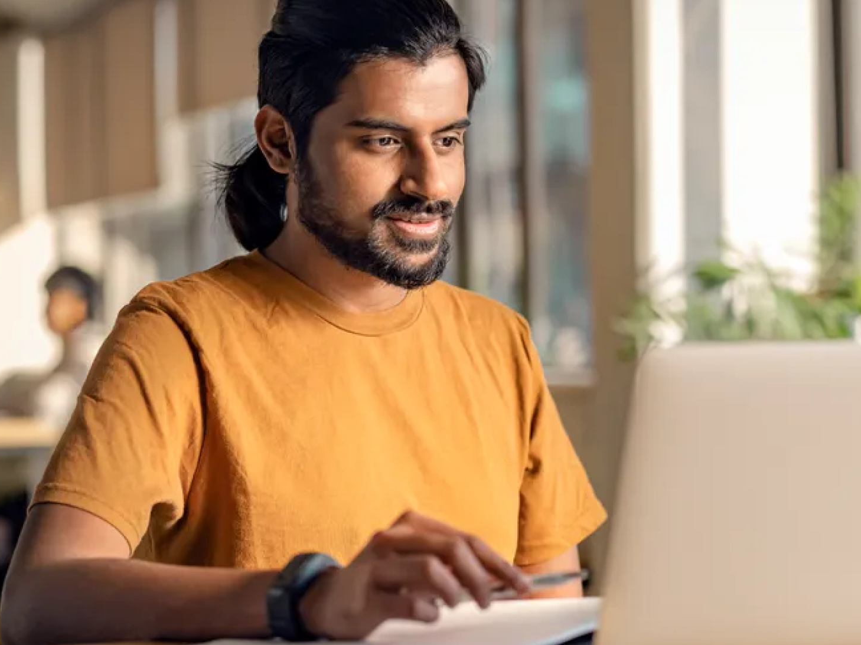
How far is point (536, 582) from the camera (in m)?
1.324
